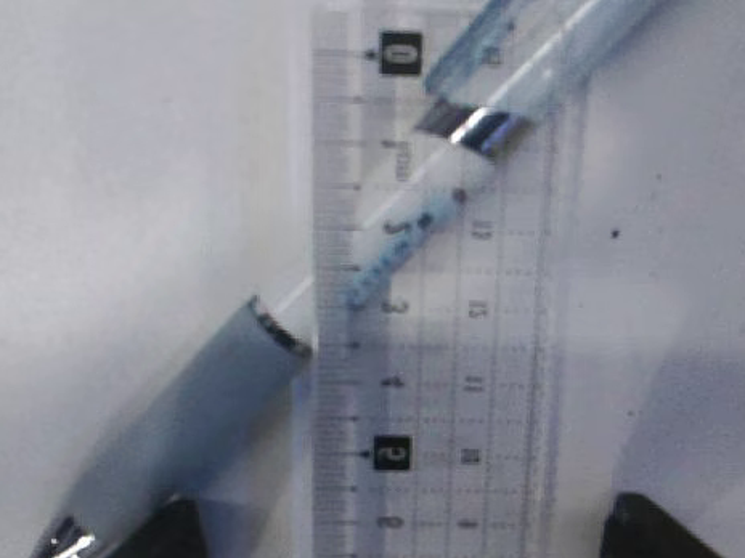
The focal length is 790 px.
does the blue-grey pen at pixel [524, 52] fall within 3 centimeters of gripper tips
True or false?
False

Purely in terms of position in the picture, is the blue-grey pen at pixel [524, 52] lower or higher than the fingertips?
Higher

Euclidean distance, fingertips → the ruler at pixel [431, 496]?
0.013 meters

